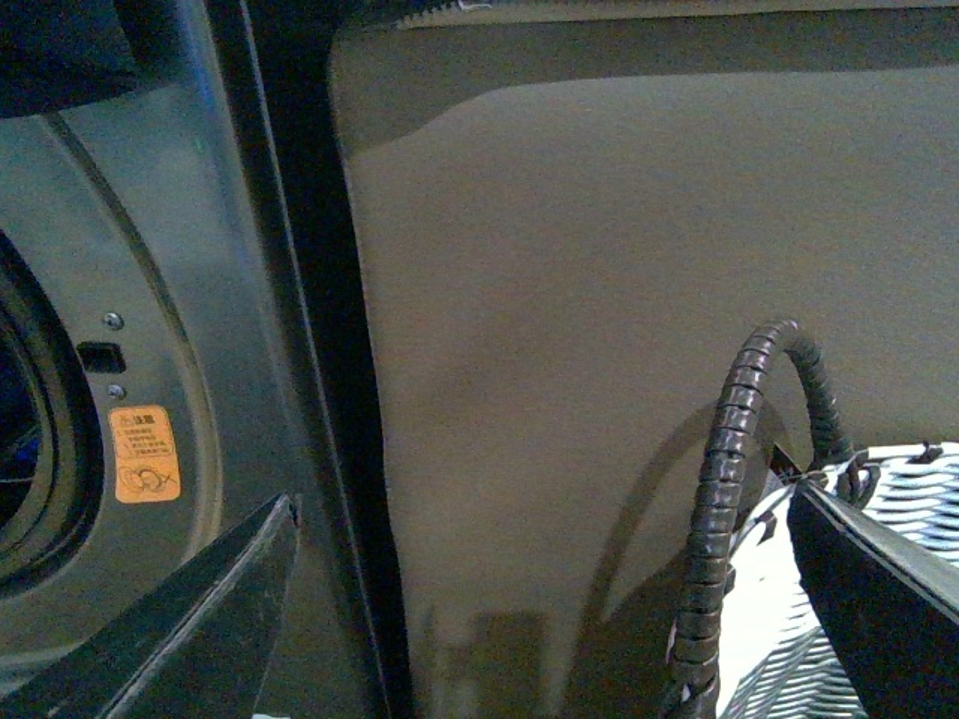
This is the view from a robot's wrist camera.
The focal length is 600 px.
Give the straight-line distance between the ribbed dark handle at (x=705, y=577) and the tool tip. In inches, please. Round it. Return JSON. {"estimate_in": 3}
